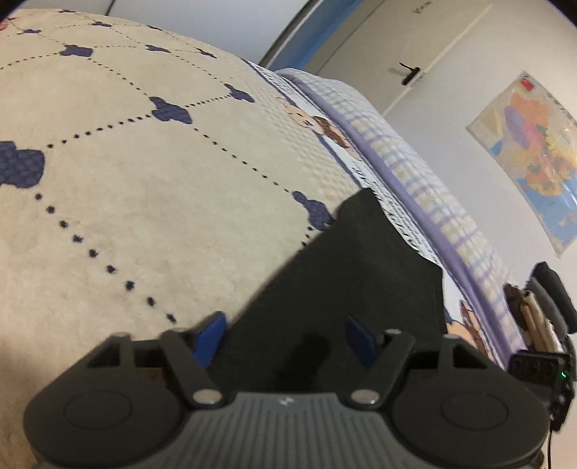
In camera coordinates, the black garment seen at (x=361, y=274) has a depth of 9.5 inches.
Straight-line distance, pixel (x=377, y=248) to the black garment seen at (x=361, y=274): 3.2 inches.
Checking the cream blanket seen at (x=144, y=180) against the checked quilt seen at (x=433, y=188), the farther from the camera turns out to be the checked quilt.
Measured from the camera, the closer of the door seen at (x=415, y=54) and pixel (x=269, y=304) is pixel (x=269, y=304).
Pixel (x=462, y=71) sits 49.2 inches from the camera.
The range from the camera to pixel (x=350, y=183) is 18.2 inches.
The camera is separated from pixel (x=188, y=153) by 9.3 inches.
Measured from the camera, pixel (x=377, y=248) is 12.1 inches away.
